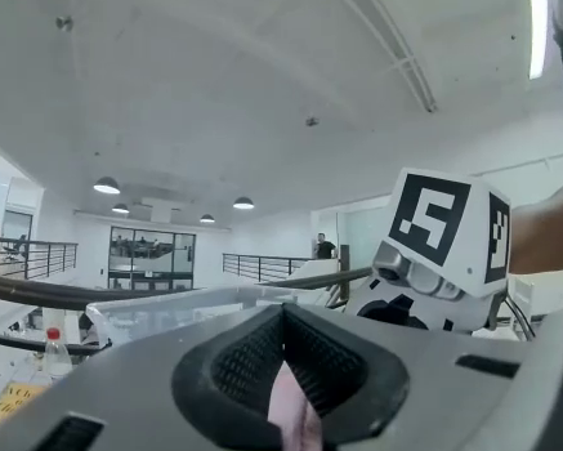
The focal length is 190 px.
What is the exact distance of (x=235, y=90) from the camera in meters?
2.586

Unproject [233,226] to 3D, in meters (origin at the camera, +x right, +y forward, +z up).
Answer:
(-1.817, 7.317, -0.041)

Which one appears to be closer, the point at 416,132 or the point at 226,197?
the point at 416,132

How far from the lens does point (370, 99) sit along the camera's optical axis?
2701 millimetres

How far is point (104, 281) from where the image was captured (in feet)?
18.148

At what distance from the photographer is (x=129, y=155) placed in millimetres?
3928

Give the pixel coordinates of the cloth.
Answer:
(296, 441)

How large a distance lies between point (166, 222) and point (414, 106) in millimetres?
7083

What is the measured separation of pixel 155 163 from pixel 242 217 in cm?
333.4

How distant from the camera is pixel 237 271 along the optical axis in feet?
22.579

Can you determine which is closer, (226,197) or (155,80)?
(155,80)

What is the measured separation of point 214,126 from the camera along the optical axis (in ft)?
11.257

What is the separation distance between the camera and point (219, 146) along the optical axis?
408.3cm

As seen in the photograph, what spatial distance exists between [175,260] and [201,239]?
4.189 feet

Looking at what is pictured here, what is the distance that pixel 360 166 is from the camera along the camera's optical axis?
3614 mm

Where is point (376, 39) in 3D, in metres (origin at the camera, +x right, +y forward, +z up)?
(1.183, 1.611, 2.218)

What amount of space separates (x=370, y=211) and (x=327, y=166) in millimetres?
2200

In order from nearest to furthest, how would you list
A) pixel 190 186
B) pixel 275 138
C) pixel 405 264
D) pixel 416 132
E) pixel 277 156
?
pixel 405 264, pixel 416 132, pixel 275 138, pixel 277 156, pixel 190 186
